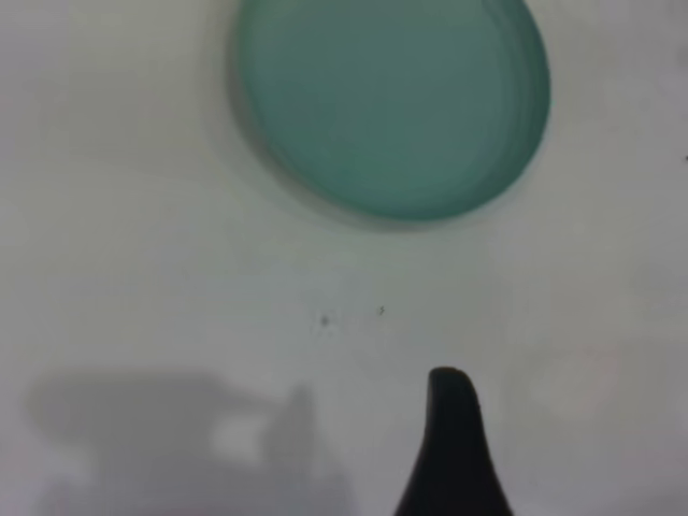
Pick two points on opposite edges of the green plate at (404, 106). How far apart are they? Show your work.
Actual span ≈ 18.6 cm
Edge pixels: (251, 110), (548, 110)
Span in pixels = 548 − 251 = 297 px
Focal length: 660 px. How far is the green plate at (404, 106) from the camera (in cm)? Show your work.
Depth = focal length × actual span ÷ span in pixels = 660 × 18.6 ÷ 297 = 41.3 cm
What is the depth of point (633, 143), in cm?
45.2
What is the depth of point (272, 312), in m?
0.368
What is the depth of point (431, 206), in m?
0.398
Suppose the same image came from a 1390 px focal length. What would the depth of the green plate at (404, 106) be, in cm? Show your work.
Depth = focal length × actual span ÷ span in pixels = 1390 × 18.6 ÷ 297 = 87.1 cm
